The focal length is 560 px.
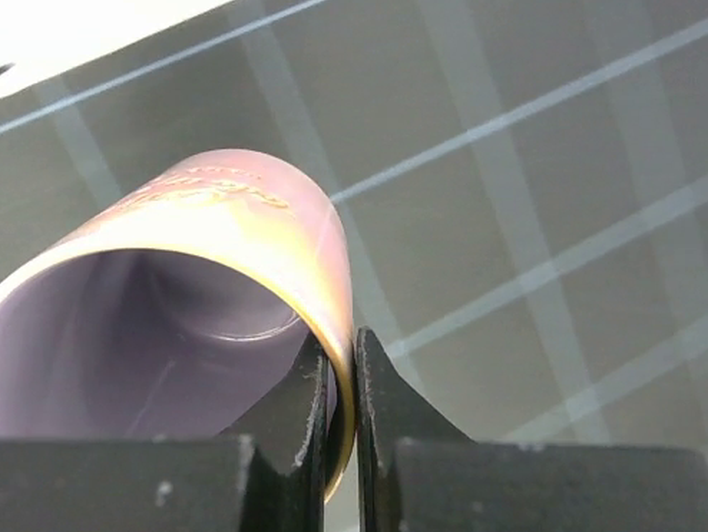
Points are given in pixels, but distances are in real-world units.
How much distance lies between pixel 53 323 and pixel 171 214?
0.056m

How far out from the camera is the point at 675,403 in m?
0.420

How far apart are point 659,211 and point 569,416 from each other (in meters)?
0.157

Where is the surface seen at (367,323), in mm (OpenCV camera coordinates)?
(8, 36, 350)

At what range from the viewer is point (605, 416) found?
0.406 meters

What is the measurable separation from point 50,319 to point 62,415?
0.026m

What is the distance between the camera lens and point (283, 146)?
12.58 inches

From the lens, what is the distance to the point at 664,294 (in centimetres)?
40.0

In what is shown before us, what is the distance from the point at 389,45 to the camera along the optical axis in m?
0.324

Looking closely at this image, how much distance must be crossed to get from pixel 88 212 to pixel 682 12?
1.279 feet

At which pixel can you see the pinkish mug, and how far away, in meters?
(224,222), 0.129 meters

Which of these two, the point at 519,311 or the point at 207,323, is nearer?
the point at 207,323

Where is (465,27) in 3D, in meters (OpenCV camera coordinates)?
(0.066, -0.141, 0.333)

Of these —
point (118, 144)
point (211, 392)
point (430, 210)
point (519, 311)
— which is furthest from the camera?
point (519, 311)

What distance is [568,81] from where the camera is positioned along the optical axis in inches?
13.96

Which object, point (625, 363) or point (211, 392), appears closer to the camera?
point (211, 392)

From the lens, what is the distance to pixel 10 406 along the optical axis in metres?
0.135

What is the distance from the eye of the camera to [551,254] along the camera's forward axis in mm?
372
